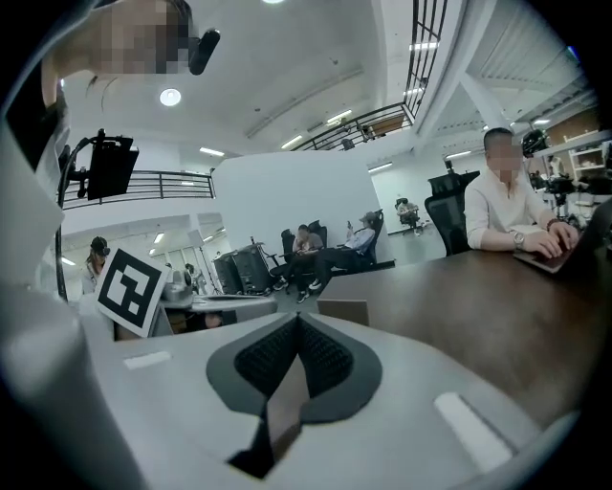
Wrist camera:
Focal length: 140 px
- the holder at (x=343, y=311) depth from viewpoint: 0.2 meters.
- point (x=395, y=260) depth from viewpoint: 2.5 meters.
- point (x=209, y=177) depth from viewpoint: 3.9 meters.
